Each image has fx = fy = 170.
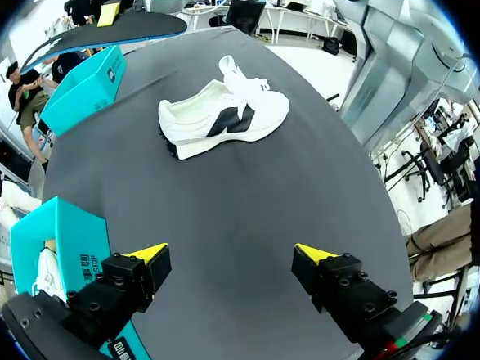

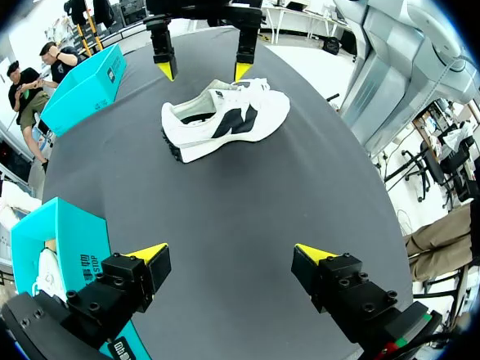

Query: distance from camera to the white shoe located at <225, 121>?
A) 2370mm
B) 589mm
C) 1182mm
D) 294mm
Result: D)
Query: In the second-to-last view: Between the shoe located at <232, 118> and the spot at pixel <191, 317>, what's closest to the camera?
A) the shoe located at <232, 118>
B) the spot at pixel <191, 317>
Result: B)
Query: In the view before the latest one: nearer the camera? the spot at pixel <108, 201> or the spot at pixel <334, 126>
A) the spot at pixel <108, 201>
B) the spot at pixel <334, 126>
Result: A)
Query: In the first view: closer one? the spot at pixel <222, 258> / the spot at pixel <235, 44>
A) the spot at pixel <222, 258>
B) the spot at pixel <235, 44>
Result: A)
